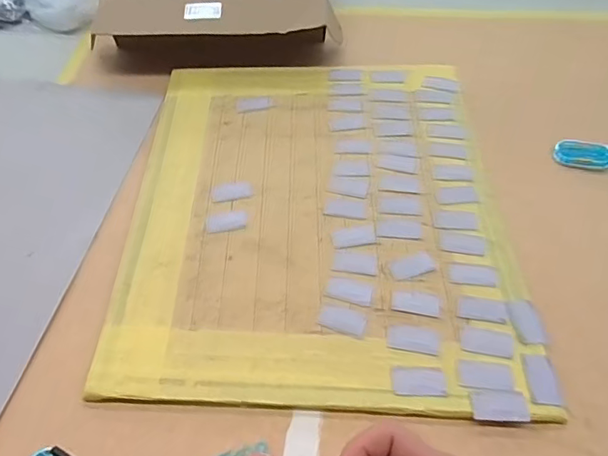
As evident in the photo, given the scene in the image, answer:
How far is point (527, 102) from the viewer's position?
2.229 feet

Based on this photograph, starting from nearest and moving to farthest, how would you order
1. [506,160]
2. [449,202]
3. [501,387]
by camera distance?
[501,387], [449,202], [506,160]

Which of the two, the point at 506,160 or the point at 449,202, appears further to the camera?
the point at 506,160

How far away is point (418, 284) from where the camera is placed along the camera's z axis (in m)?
0.485

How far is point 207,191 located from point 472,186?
0.294 m

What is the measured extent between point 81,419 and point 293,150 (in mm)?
359

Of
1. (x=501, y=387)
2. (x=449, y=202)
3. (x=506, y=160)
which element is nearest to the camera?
(x=501, y=387)

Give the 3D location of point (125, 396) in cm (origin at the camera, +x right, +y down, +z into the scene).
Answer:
(-14.9, 14.0, 40.9)

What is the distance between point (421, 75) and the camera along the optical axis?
67.0 centimetres

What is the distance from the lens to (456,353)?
17.33 inches

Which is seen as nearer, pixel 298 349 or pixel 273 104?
pixel 298 349

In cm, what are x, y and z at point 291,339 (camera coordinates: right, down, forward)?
(-1.2, 10.0, 44.8)

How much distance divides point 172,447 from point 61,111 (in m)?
0.479

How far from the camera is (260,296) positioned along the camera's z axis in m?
0.475

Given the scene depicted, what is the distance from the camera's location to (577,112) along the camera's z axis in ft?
2.191

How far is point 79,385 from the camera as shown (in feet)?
1.373

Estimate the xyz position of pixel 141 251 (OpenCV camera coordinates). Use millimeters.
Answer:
(-169, 24, 503)

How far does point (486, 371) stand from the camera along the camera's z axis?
0.433 m

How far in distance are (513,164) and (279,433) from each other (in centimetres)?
42.6

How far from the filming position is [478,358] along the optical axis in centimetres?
43.8

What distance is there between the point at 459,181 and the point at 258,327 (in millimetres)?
280

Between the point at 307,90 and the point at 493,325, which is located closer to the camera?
the point at 493,325

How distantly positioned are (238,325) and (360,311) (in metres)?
0.113
